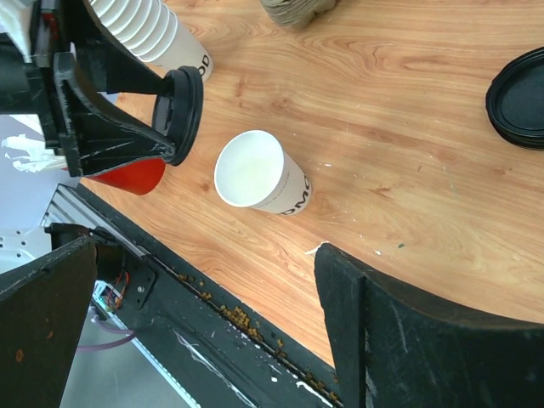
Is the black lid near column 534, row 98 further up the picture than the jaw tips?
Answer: yes
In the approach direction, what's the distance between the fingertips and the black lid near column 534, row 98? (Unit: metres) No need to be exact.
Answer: 0.20 metres
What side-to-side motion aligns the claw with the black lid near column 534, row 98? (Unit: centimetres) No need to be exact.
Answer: 29 centimetres to the right
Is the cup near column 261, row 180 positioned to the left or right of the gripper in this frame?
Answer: right
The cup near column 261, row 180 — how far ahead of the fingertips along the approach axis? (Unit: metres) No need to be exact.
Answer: 0.19 metres
